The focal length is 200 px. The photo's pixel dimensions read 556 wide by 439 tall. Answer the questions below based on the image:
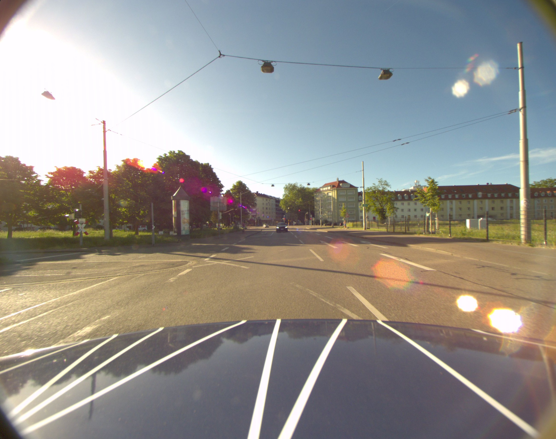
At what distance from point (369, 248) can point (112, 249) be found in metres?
18.5

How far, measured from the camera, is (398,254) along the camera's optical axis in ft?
31.1

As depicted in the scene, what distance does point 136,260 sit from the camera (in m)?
9.68

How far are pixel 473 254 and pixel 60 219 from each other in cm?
3743

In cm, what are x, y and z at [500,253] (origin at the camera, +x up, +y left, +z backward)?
(-142, -996, -876)

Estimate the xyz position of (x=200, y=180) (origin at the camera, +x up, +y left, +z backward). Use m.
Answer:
(6.40, 12.18, -30.33)

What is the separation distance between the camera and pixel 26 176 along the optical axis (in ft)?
83.5

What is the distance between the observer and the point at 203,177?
3095 cm

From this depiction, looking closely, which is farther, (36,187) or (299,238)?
(36,187)

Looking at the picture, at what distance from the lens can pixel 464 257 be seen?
329 inches

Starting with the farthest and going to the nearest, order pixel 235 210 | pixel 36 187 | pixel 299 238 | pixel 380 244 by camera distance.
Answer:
pixel 235 210 → pixel 36 187 → pixel 299 238 → pixel 380 244

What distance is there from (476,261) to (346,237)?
12.8 metres

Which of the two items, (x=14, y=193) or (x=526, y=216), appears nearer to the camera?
(x=526, y=216)

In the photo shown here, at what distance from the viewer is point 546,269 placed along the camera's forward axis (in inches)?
252

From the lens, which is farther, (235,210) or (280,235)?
(235,210)

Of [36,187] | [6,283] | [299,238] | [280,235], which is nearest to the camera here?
[6,283]

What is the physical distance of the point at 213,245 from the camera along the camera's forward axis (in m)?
15.7

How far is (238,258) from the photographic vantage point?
921cm

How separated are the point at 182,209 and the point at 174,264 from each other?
1208 centimetres

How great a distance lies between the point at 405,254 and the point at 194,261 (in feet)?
33.3

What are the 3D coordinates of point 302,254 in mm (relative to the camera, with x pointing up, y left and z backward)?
(-1630, -1174, -9579)

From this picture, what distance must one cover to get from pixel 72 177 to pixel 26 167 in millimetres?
9737

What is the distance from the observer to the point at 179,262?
8.77m
